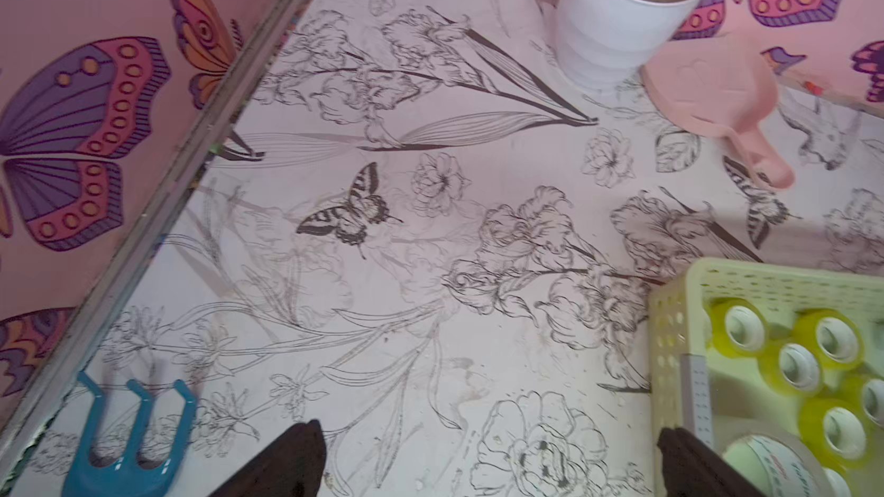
<question>gripper-frame offset to the blue garden fork at (123, 463)? Use meters. Answer in JSON. Use signs: + is right and up and forward.</question>
<answer>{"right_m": -0.260, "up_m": -0.156, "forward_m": 0.097}</answer>
